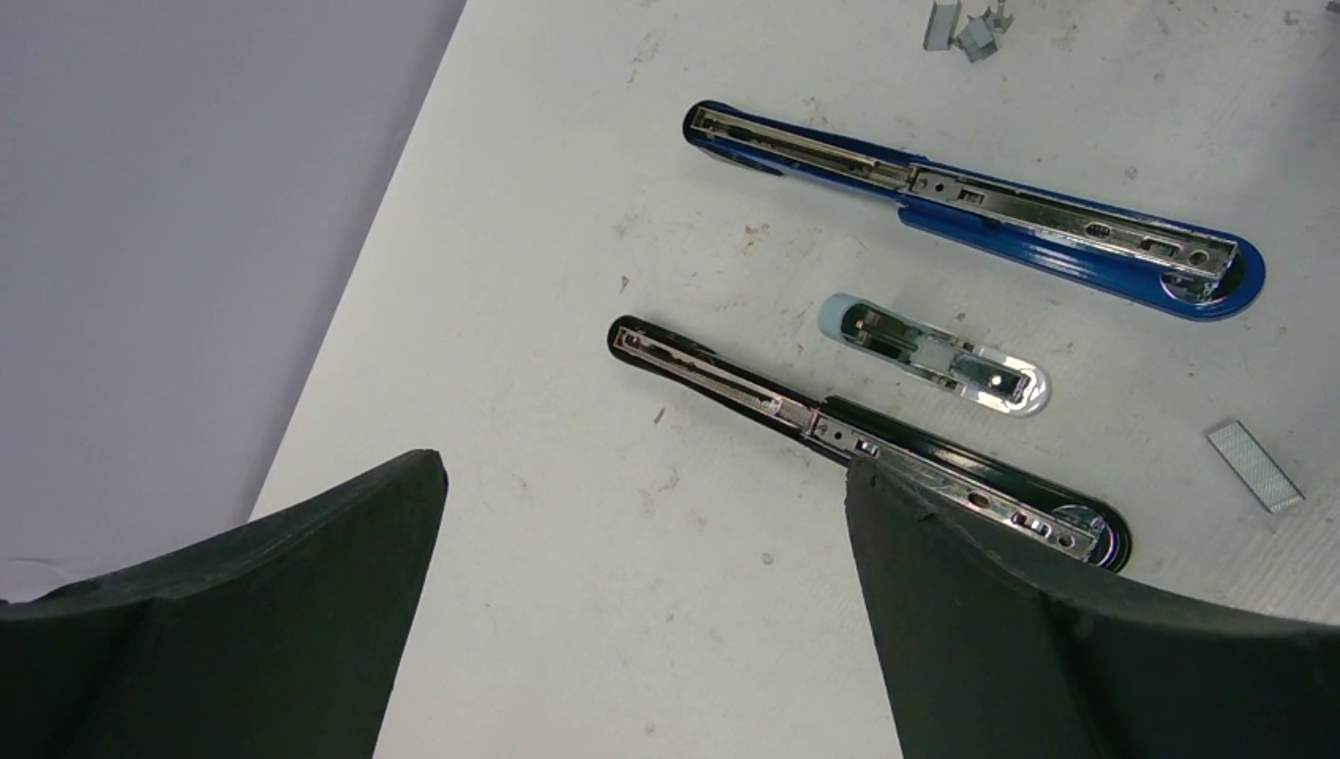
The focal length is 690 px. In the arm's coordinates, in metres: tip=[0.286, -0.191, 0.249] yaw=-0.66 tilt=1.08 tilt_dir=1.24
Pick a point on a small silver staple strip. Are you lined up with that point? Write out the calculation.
Small silver staple strip: at (1234, 443)
Where the gripper would land if lowered straight down: (905, 463)
Offset right in the picture ≈ 0.133 m
Offset up in the picture ≈ 0.008 m
Picture right, in the arm's axes = (cos(yaw), sin(yaw)) = (cos(-0.66), sin(-0.66)) = (0.790, -0.613)
Picture up, in the arm's axes = (-sin(yaw), cos(yaw)) = (0.613, 0.790)
Move = offset right · picture right + offset up · picture up = 0.133 · (0.790, -0.613) + 0.008 · (0.613, 0.790) = (0.110, -0.075) m
New position = tip + move = (0.286, -0.191) + (0.110, -0.075) = (0.396, -0.266) m
Length of the move = √(0.110² + (-0.075)²) = 0.133 m
Lined up (within 0.02 m)? 0.133 ≥ 0.02, so no
